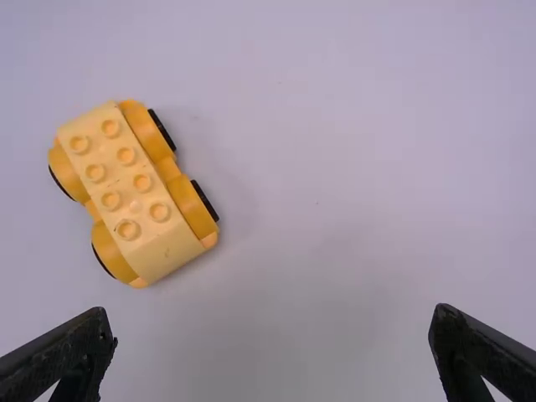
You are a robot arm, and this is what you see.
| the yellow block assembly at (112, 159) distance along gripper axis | 76 millimeters. |
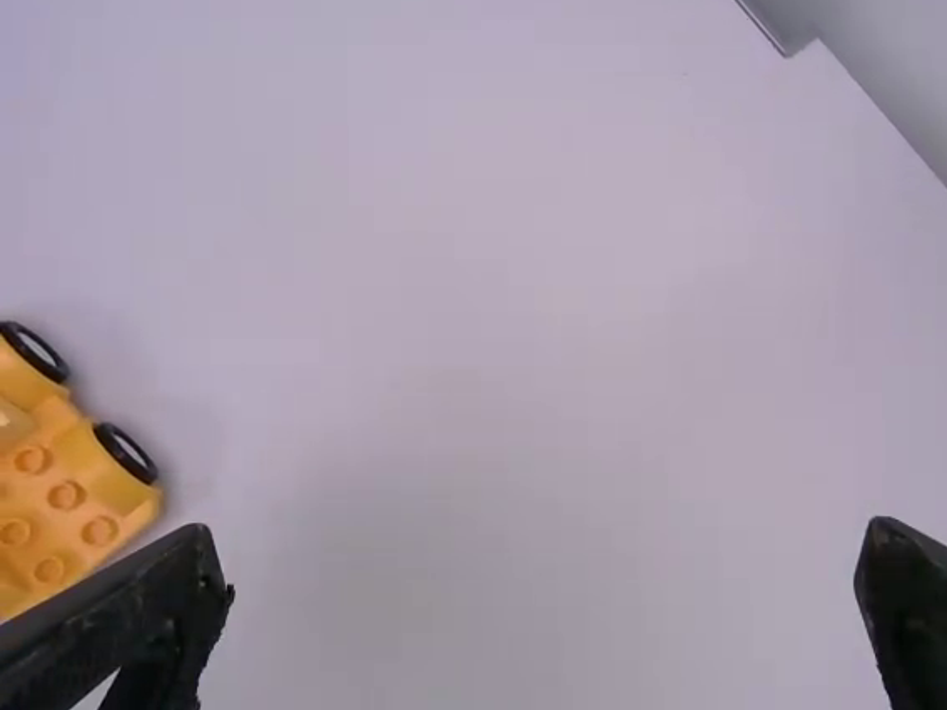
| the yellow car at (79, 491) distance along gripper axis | 95 millimeters. |
